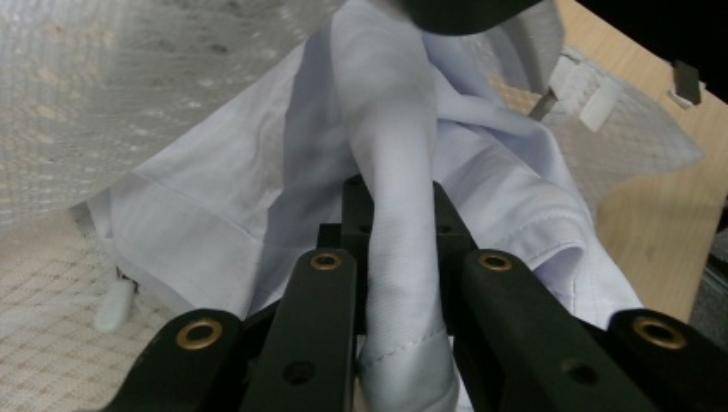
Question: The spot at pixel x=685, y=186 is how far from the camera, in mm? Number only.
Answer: 257

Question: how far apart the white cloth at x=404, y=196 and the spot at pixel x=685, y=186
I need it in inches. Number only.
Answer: 11.1

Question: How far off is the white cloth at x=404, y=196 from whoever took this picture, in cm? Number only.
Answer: 7.6

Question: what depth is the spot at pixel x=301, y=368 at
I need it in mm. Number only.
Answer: 51

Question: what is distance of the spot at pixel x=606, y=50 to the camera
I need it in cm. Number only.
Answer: 30.8

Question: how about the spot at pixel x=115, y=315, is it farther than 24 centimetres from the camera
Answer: no

